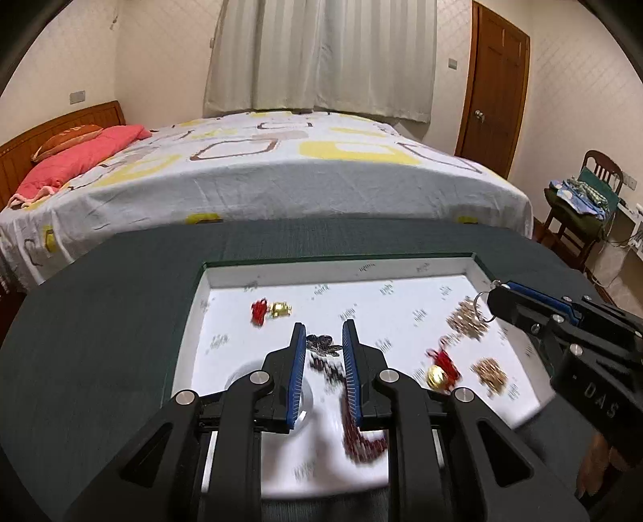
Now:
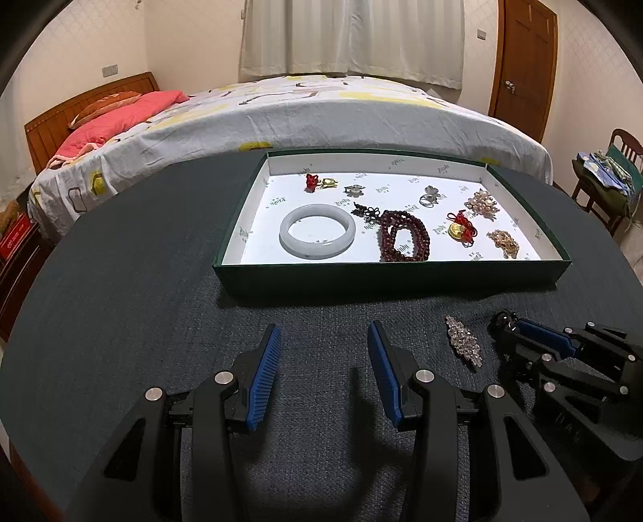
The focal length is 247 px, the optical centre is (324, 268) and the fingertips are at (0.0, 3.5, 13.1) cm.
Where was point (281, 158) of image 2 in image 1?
[223, 269]
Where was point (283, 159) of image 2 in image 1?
[226, 271]
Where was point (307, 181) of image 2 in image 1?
[253, 310]
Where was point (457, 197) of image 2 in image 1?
[438, 310]
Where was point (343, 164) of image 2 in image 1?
[299, 274]
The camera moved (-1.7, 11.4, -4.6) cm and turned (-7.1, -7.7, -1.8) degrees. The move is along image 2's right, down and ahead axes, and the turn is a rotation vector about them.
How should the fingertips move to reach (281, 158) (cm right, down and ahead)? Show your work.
Same point in image 1: (223, 269)
Lens distortion: too large to triangulate
Depth by eye ≈ 30.2 cm
Right of the camera ≈ -5.7 cm
Down from the camera ≈ -14.8 cm
From the fingertips = (right, down, depth) - fingertips = (-5.7, -14.8, 30.2) - (0.0, 3.5, 13.1) = (-5.7, -18.3, 17.1) cm
Would the fingertips close on that exact spot? no
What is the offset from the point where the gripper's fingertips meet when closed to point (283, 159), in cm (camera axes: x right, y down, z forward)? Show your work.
Same point in image 1: (226, 271)
Lens distortion: too large to triangulate
Depth by eye ≈ 30.3 cm
Right of the camera ≈ -5.5 cm
Down from the camera ≈ -14.6 cm
From the fingertips = (right, down, depth) - fingertips = (-5.5, -14.6, 30.3) - (0.0, 3.5, 13.1) = (-5.5, -18.1, 17.2) cm
Would the fingertips close on that exact spot? no
